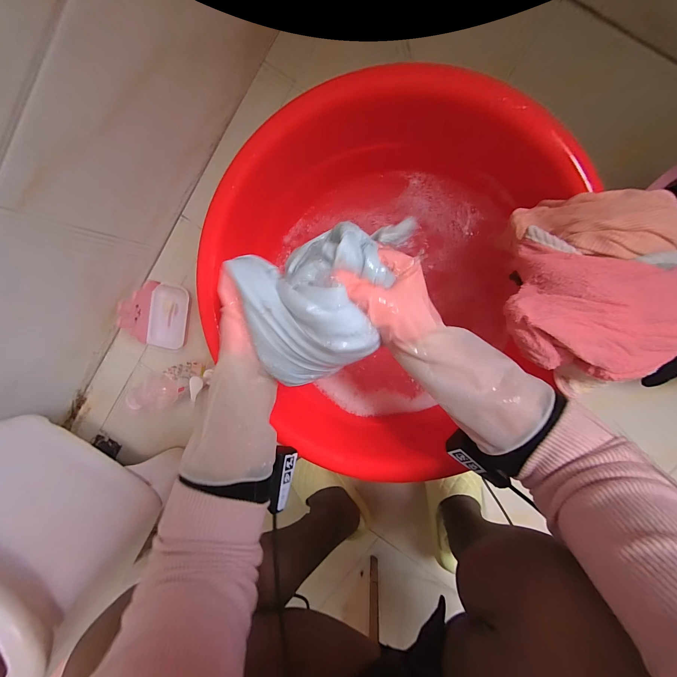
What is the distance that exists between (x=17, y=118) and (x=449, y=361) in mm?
546

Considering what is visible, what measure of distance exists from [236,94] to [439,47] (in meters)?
0.38

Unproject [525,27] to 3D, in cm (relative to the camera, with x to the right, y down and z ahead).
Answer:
(31.9, -53.1, 49.7)

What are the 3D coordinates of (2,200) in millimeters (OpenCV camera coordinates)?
(-418, -171, 363)

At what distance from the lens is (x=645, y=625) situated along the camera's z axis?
0.515 feet

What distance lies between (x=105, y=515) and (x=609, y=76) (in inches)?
45.09

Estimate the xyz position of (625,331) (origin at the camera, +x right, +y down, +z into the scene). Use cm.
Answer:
(29.2, -0.7, 29.6)

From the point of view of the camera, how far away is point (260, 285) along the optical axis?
269 millimetres

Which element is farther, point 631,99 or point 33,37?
point 631,99

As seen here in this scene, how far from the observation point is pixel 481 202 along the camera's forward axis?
46.8cm

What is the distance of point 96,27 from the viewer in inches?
13.41

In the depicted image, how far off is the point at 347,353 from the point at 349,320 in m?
0.04

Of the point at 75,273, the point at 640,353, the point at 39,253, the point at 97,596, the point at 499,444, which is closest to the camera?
the point at 499,444

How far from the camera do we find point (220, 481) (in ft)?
0.93

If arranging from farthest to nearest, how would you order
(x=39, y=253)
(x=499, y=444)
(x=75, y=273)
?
(x=75, y=273) → (x=39, y=253) → (x=499, y=444)

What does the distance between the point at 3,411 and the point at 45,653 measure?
45.9 cm

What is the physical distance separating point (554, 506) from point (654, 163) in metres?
0.70

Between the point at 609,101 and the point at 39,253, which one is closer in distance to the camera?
the point at 39,253

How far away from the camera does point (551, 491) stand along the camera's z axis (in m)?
0.25

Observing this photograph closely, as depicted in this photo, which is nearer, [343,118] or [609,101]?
[343,118]

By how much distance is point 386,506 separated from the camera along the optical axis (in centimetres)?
67.2

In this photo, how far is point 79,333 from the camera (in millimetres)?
595

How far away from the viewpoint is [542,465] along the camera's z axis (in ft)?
0.86
